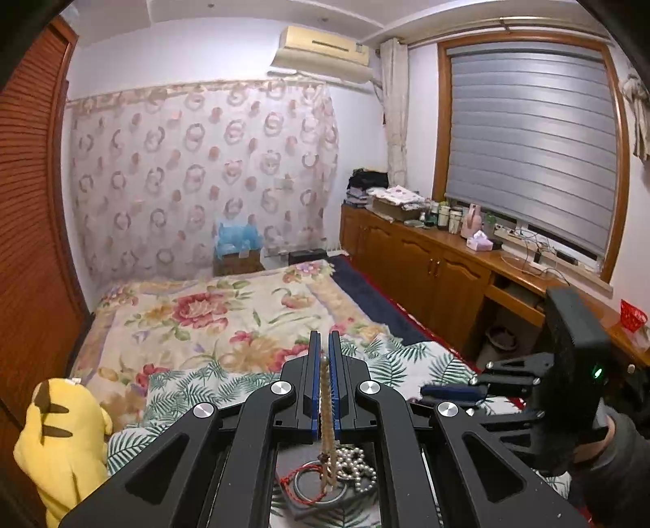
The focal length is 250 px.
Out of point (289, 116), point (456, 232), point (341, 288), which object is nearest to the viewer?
point (341, 288)

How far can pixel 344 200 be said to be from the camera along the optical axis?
7.533ft

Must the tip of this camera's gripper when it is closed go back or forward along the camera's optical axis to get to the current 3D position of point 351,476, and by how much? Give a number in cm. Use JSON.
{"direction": "forward", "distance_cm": 11.0}

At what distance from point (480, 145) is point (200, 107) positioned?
209.3 centimetres

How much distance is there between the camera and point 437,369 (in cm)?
44.4

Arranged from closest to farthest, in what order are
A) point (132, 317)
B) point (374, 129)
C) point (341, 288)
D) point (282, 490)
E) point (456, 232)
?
point (282, 490) → point (132, 317) → point (341, 288) → point (456, 232) → point (374, 129)

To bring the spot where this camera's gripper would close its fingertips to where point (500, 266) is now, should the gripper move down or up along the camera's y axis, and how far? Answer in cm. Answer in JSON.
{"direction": "up", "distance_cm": 9.1}

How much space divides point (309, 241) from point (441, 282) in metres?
1.232

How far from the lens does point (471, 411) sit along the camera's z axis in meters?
0.149

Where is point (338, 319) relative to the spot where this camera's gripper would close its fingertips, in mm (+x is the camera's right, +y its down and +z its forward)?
(58, 146, 929)

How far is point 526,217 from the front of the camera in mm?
1220

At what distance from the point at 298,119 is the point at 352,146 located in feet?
1.887

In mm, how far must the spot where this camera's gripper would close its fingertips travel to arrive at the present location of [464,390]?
141

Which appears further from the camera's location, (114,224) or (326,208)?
(326,208)

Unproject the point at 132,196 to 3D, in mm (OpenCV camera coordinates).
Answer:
(-1453, -602, 1399)

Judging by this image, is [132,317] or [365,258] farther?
[365,258]

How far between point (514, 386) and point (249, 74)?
7.371ft

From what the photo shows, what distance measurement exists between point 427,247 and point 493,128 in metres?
1.052

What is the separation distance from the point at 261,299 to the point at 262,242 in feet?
3.329

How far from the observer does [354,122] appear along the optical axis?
1.985 meters

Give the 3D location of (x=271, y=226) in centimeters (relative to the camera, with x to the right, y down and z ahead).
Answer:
(-45.4, -43.0, 206.4)

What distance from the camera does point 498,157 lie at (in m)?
1.289

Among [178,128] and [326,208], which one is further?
[326,208]

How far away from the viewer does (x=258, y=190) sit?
6.253 ft

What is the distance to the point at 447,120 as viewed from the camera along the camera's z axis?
60.32 inches

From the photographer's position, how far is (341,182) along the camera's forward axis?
2.197m

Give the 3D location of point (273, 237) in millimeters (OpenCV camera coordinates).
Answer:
(-446, -334, 2104)
